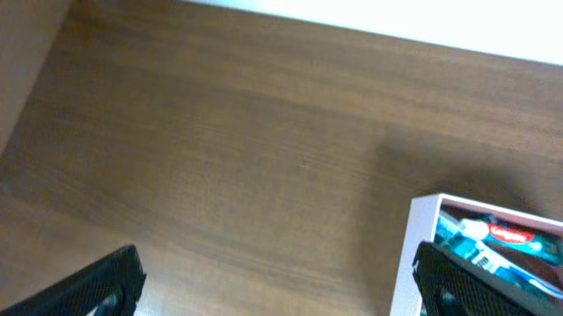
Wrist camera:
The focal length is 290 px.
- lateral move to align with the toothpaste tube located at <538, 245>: right: 31.4 centimetres
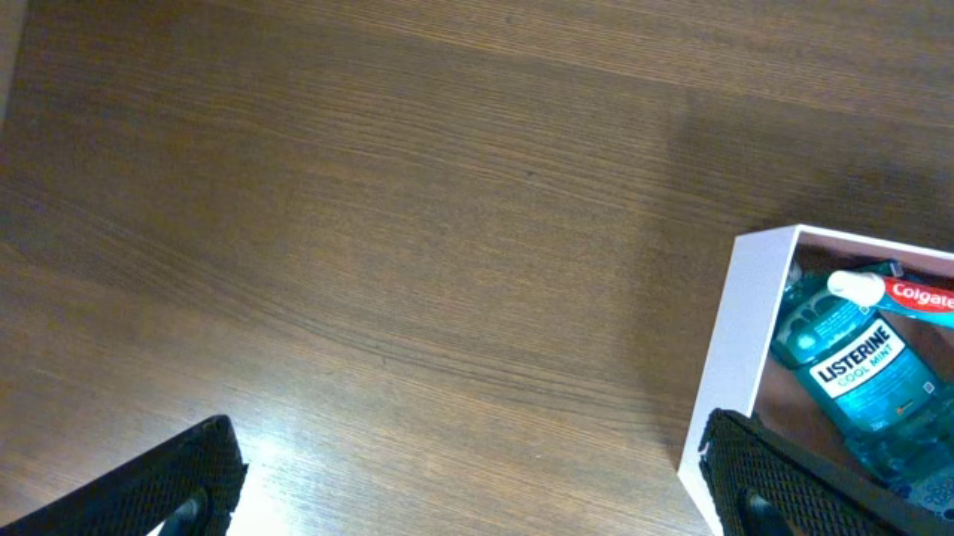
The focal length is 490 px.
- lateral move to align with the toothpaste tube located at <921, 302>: right: 27.8 centimetres
